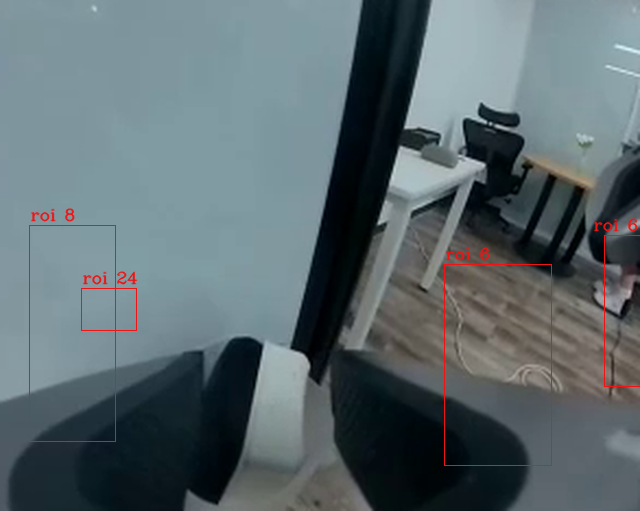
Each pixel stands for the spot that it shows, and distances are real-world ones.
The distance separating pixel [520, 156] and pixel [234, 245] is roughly 3.308 m.
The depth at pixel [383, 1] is 0.119 m.
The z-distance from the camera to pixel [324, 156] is 0.144 m.
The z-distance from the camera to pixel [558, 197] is 2.621 m.
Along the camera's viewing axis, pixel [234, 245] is 0.129 m out.
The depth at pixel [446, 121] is 2.355 m.
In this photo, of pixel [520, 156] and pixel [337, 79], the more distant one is pixel [520, 156].
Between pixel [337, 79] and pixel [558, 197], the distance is 3.260 m.
